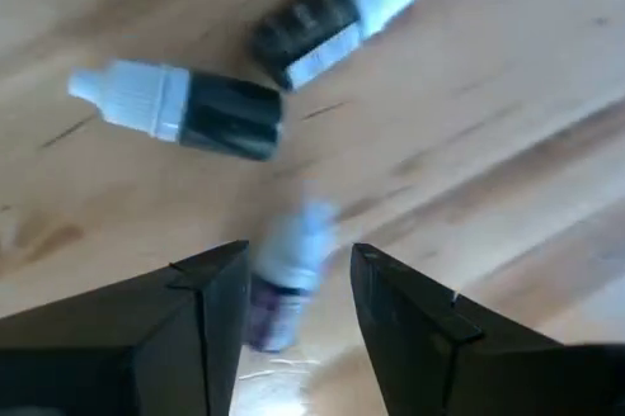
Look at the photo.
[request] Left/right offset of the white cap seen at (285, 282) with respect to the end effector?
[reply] 0.5 centimetres to the left.
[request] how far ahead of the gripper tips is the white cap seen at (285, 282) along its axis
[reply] Approximately 0.8 centimetres.
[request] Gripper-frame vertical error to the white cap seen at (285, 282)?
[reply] 1.2 centimetres down.
